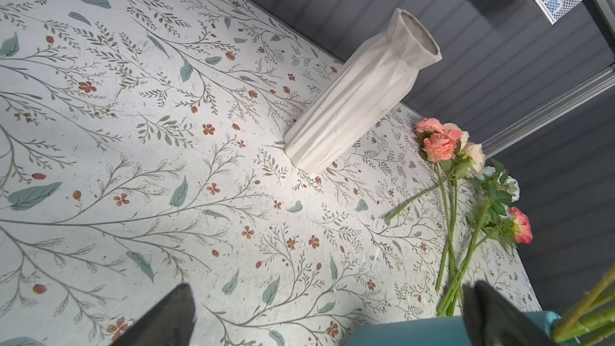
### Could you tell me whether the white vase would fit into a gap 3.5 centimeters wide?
no

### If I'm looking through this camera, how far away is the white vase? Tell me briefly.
The white vase appears at a camera distance of 33.2 centimeters.

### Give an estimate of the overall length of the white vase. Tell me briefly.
Judging from the image, the white vase is about 24.6 centimeters long.

